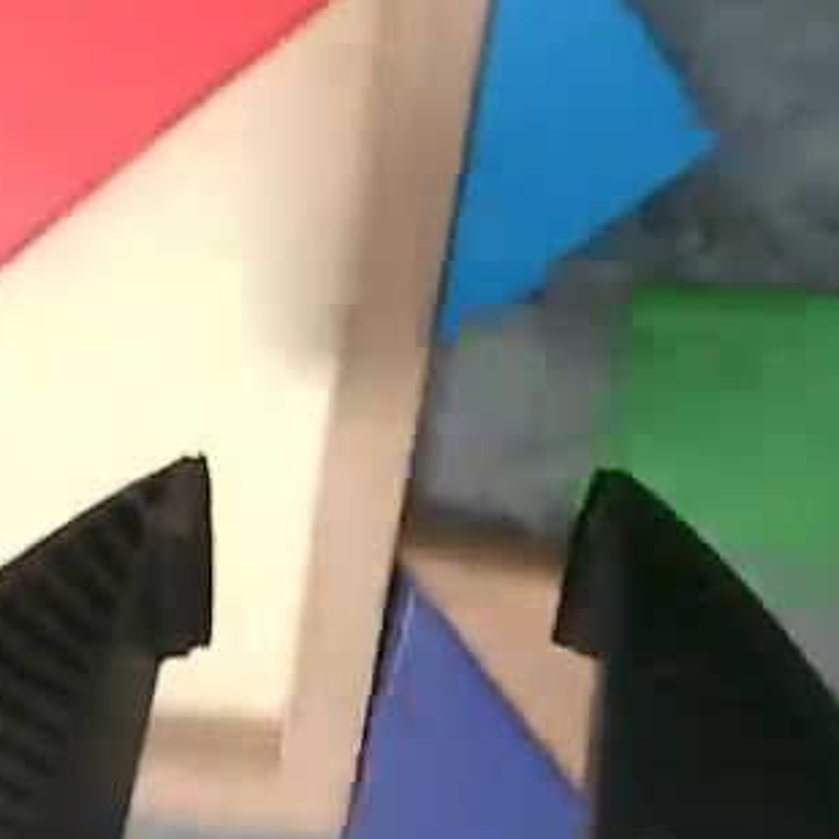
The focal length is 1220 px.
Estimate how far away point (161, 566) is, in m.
0.110
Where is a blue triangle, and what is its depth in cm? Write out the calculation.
Pixel: (585, 120)
Opposite edges: (478, 98), (706, 137)
Size in the image = √((706 - 478)² + (137 - 98)²) = 231 px
Real size ≈ 2.3 cm
Depth = focal length · real size / size in the image = 1220 · 2.3 / 231 = 12.1 cm
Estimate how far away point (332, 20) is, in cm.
12.3
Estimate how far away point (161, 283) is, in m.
0.136
